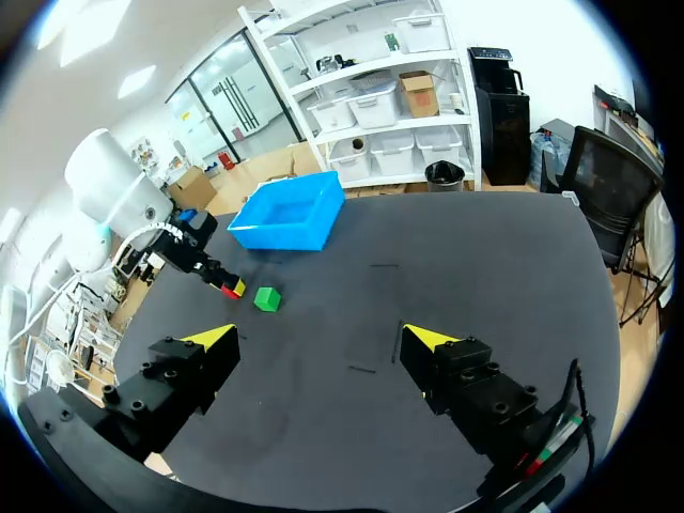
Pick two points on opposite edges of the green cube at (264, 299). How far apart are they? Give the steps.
Physical size ≈ 4.7 cm
Edges: (253, 299), (281, 299)
Size in the image = 281 − 253 = 28 px
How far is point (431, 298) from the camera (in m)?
0.27
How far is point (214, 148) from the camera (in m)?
3.72
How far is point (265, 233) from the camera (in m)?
0.43
